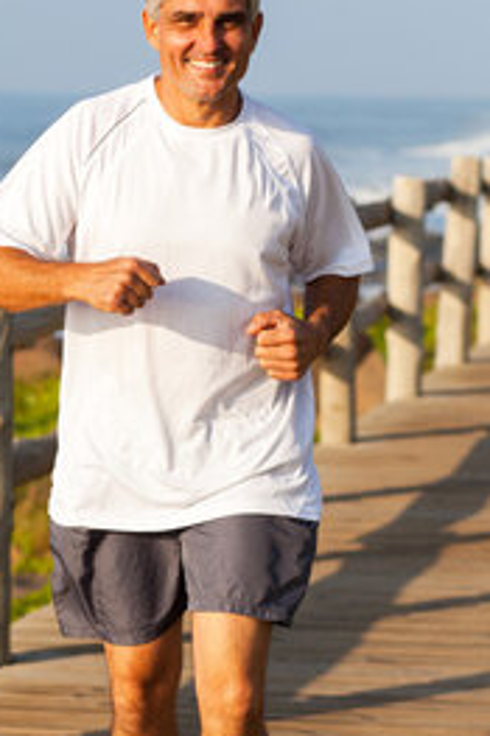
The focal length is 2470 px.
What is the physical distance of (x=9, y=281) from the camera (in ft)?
14.0

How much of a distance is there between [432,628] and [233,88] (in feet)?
13.3

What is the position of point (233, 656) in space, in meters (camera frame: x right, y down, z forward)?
(-0.02, 0.50, 4.24)

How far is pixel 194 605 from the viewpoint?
169 inches

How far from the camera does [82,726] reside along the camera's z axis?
659 cm

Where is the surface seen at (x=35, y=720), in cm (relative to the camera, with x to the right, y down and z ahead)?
(-57, 96, 665)

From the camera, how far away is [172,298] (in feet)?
13.9

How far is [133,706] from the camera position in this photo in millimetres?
4380

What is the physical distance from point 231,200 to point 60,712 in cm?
286

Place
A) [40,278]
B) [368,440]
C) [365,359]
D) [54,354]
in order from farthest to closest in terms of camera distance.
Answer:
1. [54,354]
2. [365,359]
3. [368,440]
4. [40,278]

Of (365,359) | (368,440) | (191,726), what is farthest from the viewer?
(365,359)

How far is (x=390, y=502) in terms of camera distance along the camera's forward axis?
10560 mm

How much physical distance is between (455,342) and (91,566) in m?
11.5

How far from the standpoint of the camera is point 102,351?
4285mm

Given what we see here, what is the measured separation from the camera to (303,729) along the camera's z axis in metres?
6.63

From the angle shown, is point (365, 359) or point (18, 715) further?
point (365, 359)

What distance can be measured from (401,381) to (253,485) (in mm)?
9919

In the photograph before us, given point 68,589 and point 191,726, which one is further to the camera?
point 191,726

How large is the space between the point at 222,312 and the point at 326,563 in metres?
5.02

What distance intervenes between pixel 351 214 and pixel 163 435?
0.54 meters

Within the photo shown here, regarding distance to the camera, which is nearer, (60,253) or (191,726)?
(60,253)

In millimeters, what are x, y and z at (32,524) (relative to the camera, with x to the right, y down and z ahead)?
(-1147, 845, 13249)

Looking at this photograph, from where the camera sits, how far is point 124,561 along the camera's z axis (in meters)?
4.30
